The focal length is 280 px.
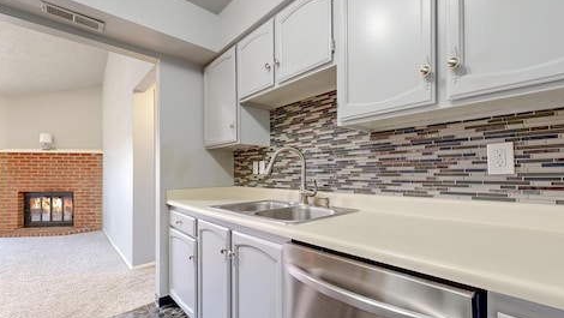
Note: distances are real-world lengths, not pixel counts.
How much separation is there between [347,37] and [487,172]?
2.67 ft

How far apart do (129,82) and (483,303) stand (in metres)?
3.87

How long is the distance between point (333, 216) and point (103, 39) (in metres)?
2.00

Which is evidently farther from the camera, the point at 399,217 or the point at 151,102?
the point at 151,102

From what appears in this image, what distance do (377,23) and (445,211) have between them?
83 centimetres

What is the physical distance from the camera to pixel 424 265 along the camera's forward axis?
0.63 m

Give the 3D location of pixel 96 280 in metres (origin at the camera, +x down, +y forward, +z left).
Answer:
(1.21, 2.81, 1.82)

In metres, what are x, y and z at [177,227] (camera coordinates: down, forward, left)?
(0.51, 2.07, 0.76)

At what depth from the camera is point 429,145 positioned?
1247 millimetres

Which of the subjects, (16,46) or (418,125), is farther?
(16,46)

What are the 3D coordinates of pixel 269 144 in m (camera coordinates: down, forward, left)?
(-0.11, 2.21, 0.09)

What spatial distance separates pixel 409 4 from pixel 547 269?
0.94m

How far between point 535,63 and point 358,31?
66 centimetres

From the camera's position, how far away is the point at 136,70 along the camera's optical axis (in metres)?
3.22

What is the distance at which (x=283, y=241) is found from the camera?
1.08 m

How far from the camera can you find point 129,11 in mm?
1866

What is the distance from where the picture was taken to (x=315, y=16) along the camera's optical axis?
4.72ft

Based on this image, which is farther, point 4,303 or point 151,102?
point 151,102

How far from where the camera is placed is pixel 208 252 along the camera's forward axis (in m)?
1.61

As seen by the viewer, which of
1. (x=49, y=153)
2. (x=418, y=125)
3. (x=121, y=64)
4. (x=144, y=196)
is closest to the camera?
(x=418, y=125)

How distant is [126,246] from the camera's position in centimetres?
333

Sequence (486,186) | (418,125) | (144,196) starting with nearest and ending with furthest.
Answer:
(486,186) < (418,125) < (144,196)

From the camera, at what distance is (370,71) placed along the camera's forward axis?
3.79 ft
